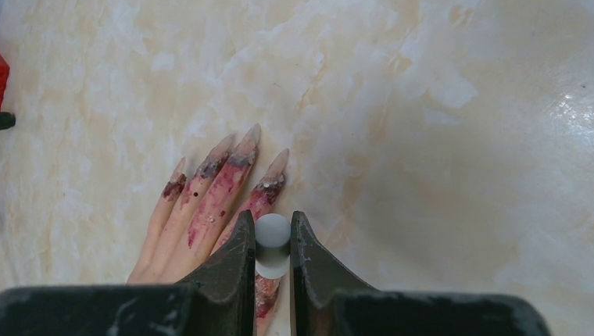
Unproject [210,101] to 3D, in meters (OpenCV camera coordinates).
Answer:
(-0.054, -0.041, 0.209)

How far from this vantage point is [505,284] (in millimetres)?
130

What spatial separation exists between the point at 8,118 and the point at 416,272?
1.436 ft

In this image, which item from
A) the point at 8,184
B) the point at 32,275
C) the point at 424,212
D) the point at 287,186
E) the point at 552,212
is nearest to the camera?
the point at 552,212

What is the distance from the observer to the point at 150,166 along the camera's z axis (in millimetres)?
241

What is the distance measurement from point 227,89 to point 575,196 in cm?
17.2

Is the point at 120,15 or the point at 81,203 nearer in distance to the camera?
the point at 120,15

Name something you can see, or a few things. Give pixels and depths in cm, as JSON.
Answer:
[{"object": "polish brush", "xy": [272, 245], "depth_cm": 12.9}]

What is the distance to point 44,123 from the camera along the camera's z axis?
33.0cm

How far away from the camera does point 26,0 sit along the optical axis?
13.62 inches

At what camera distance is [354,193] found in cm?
16.1

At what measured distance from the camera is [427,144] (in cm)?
14.4

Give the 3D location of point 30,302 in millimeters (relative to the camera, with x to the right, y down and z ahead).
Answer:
(-27, 13, 33)

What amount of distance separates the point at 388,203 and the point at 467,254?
0.122 ft

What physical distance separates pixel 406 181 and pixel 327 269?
0.078 meters

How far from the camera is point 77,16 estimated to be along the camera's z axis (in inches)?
11.52

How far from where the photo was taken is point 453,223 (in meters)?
0.139

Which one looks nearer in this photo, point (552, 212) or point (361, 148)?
point (552, 212)
